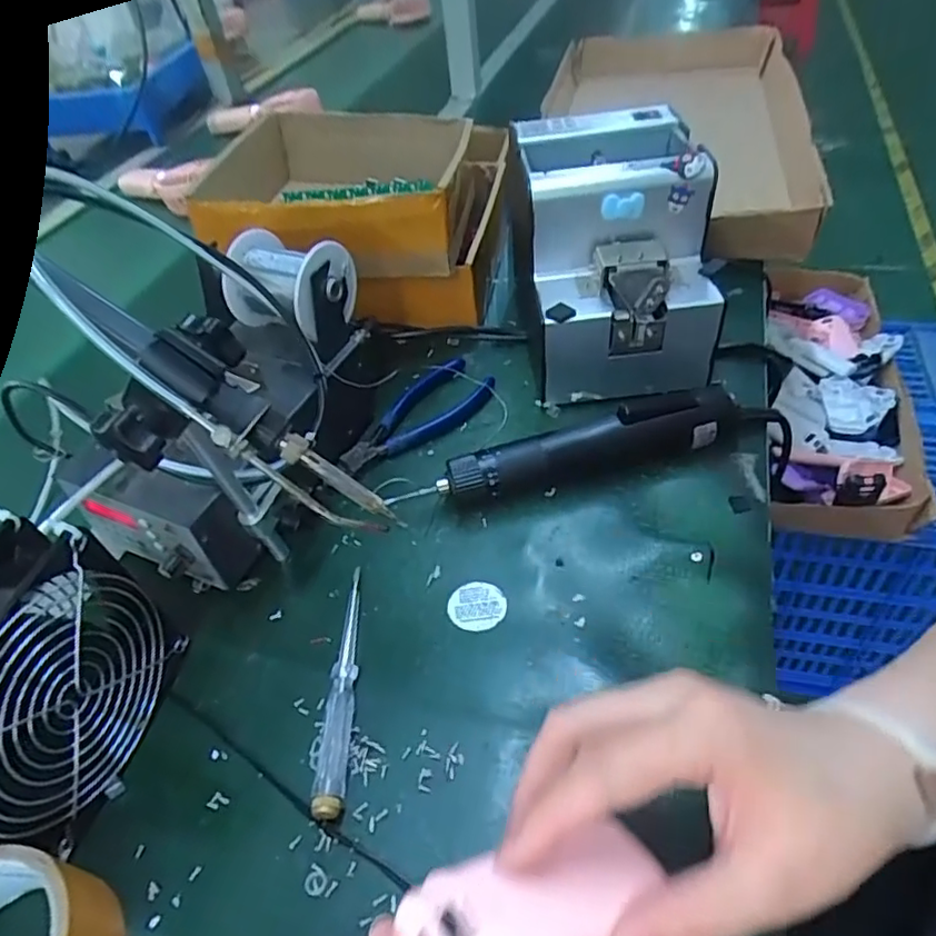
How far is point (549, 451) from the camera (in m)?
0.416
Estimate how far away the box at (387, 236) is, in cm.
57.6
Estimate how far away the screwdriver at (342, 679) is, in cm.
35.1
